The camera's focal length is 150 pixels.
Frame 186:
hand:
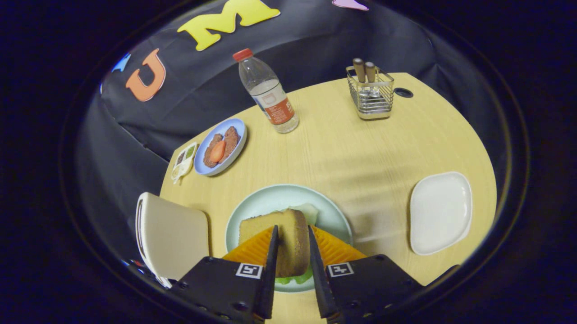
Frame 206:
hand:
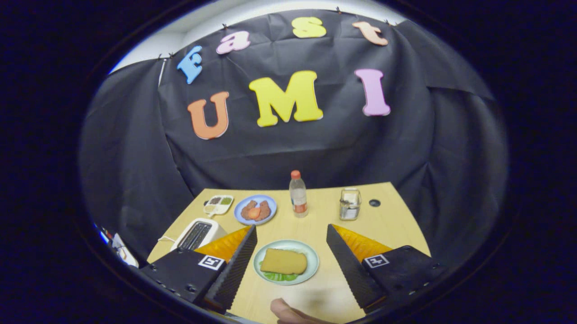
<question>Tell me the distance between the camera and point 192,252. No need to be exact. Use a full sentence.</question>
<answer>The range from the camera to point 192,252 is 6 centimetres.</answer>
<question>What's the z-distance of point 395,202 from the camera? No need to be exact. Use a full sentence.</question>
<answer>The photo places point 395,202 at a depth of 52 centimetres.</answer>
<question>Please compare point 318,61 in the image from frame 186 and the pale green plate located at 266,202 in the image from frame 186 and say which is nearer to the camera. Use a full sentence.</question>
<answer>Looking at point 318,61 in the image from frame 186 and the pale green plate located at 266,202 in the image from frame 186, the camera sits closer to the pale green plate located at 266,202 in the image from frame 186.</answer>
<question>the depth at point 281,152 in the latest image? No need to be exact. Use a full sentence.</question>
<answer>From where the picture was taken, point 281,152 in the latest image is about 81 centimetres away.</answer>
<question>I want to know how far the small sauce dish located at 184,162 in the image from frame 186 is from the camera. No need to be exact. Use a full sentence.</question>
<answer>Seen from the camera, the small sauce dish located at 184,162 in the image from frame 186 lies at a depth of 43 centimetres.</answer>
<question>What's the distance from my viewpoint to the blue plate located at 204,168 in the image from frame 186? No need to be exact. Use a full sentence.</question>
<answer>The estimated depth of the blue plate located at 204,168 in the image from frame 186 from the camera is 36 centimetres.</answer>
